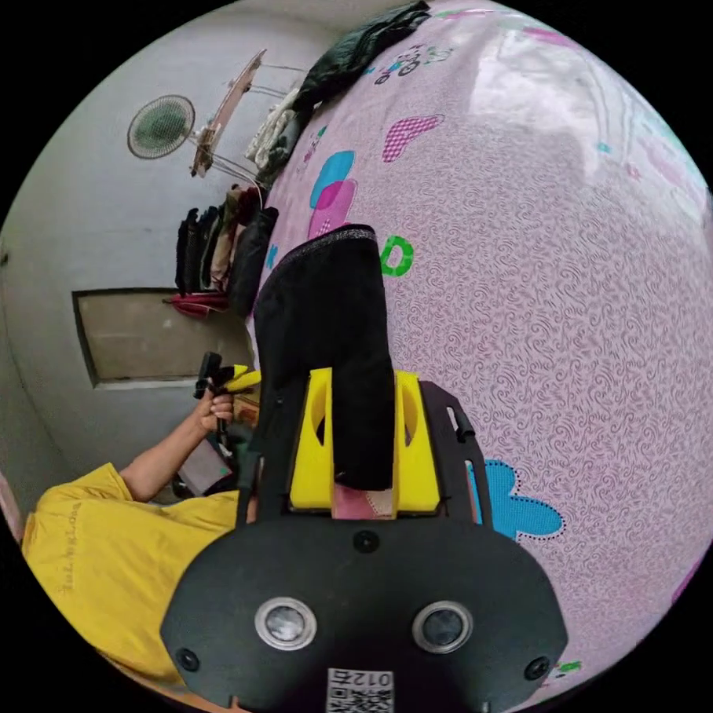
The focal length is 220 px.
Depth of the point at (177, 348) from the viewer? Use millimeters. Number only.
1516
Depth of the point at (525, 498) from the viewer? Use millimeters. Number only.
104
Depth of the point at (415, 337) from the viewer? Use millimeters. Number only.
186
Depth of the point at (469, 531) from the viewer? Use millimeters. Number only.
41
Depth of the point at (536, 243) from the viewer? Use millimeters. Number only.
105
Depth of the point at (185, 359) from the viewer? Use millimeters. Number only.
1609
